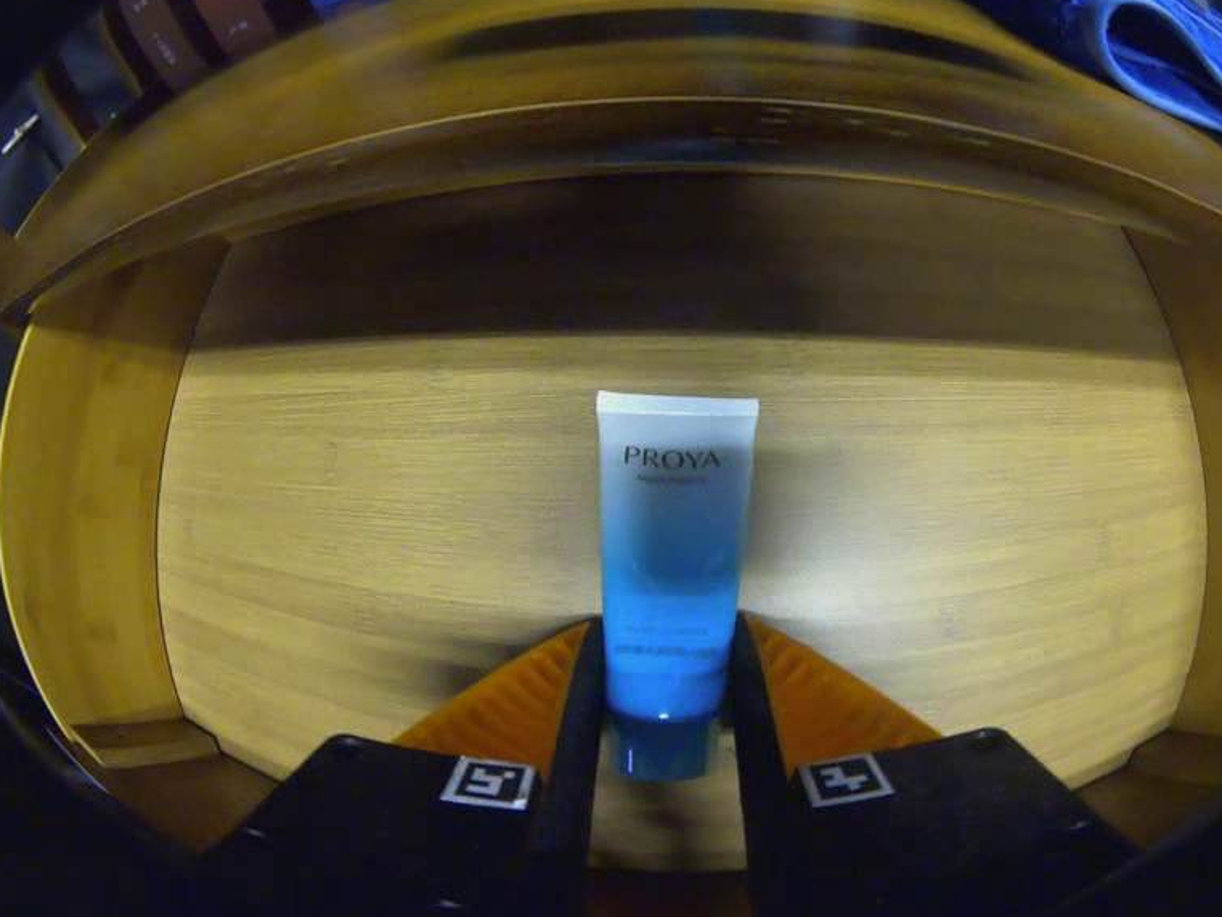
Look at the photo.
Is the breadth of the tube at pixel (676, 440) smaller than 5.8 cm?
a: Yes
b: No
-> a
